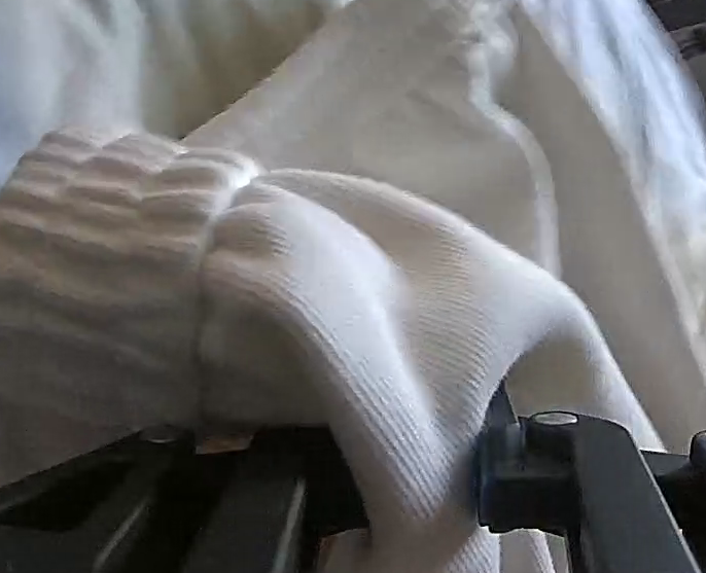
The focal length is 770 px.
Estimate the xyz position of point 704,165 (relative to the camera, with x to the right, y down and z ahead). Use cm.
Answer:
(31.2, -10.4, 62.0)

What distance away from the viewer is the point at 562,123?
0.349 meters

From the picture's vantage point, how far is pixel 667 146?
563 mm

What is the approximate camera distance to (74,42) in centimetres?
23.2

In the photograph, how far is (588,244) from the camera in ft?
1.179

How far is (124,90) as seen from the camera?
9.78 inches

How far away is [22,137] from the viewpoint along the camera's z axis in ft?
0.686

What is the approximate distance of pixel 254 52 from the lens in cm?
29.5

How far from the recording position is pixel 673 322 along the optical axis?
0.372 meters

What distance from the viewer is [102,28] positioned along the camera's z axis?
0.797 ft

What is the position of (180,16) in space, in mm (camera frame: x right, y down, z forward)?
(-68, -100, 272)
